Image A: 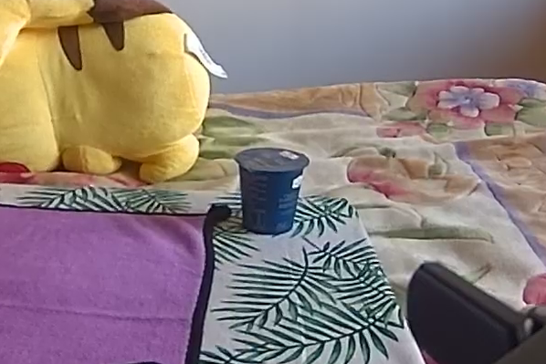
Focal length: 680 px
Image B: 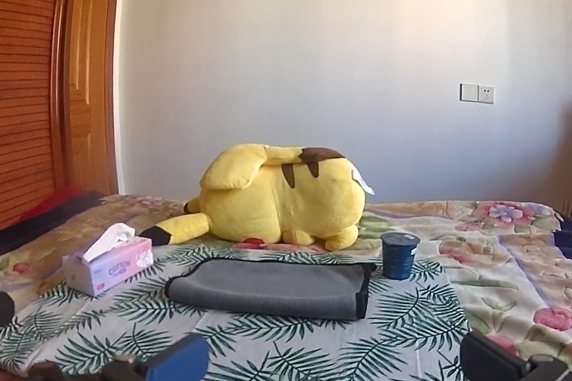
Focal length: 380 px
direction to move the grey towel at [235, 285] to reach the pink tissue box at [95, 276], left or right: left
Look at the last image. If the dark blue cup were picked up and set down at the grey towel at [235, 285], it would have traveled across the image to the left.
